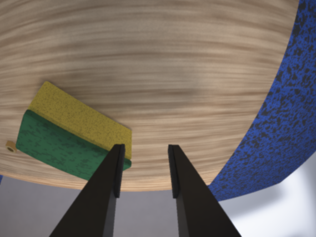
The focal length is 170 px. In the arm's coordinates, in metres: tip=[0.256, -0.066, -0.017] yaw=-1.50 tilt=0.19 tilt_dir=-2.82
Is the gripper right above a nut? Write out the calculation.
Nut: pixel (11, 145)
Spot straight below the gripper: (144, 110)
Offset right in the picture ≈ -0.172 m
Offset up in the picture ≈ -0.054 m
Picture right, in the arm's axes = (cos(yaw), sin(yaw)) = (cos(-1.50), sin(-1.50)) = (0.071, -0.997)
Picture up, in the arm's axes = (-sin(yaw), cos(yaw)) = (0.997, 0.071)
Move = offset right × picture right + offset up × picture up = -0.172 × (0.071, -0.997) + (-0.054) × (0.997, 0.071) = (-0.066, 0.168) m
Target = tip + move = (0.256, -0.066) + (-0.066, 0.168) = (0.190, 0.102) m
Distance to move = √((-0.066)² + 0.168²) = 0.180 m
Lined up (within 0.02 m)? 0.180 ≥ 0.02, so no
